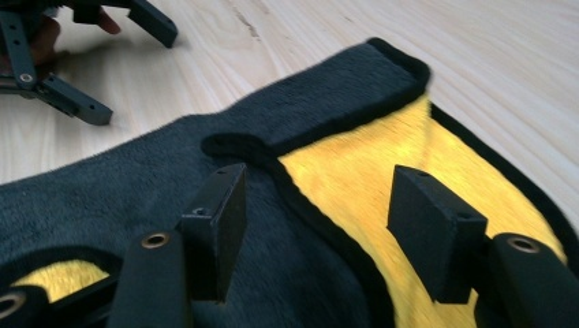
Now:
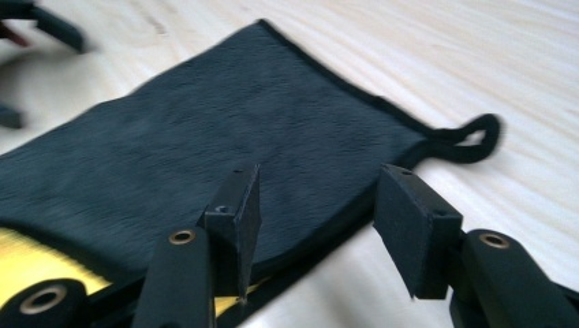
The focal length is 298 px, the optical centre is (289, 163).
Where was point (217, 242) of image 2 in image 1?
on the gripper
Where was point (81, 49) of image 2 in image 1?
[170, 44]
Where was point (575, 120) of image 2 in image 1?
out of view
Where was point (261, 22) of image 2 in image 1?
[373, 41]
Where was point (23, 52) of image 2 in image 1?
[109, 39]
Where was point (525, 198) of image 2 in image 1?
out of view
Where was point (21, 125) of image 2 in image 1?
[106, 122]
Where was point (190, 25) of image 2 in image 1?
[285, 30]
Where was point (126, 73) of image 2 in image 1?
[215, 77]
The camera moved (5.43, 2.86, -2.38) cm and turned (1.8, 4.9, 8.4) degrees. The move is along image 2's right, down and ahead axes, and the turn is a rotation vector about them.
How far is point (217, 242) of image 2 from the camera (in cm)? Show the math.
In image 1: it moves with the camera, so can't triangulate
Depth by eye ≈ 7.2 cm
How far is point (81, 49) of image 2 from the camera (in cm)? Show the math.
In image 1: (170, 44)
Lens distortion: small
Without the rotation = (170, 44) rotated by (-1.8, -4.9, -8.4) degrees = (125, 71)
Disparity in x = 125 - 81 = 44 px
Pixels from centre = 125 - 289 = -164 px
Depth = (focal length × move right - pixels from centre × move ahead) / disparity = (298 × 5.43 - (-164) × (-2.38)) / 44 = (1618.14 - 390.32) / 44 = 1227.82 / 44 = 27.9 cm
